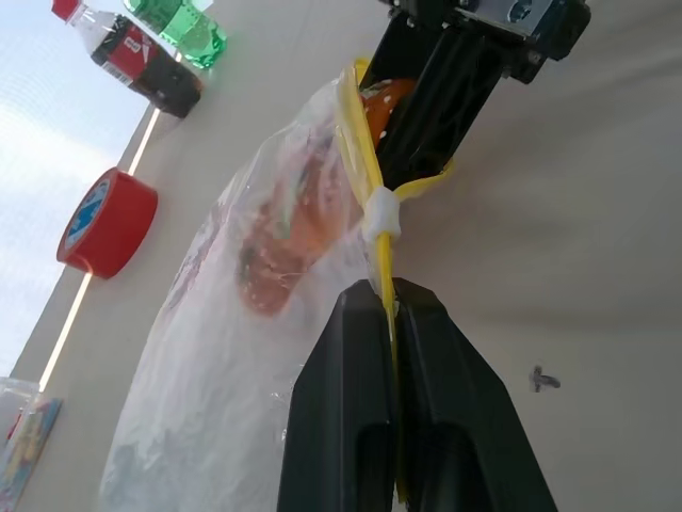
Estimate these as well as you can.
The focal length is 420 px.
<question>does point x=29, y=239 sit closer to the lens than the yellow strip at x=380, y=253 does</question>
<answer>No</answer>
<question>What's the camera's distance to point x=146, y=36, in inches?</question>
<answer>17.5 in</answer>
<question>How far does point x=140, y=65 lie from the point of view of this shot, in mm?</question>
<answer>444 mm</answer>
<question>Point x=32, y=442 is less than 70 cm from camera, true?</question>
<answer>Yes</answer>
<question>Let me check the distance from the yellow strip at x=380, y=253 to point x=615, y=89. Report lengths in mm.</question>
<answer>129 mm</answer>
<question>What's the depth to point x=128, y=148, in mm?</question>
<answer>626 mm</answer>
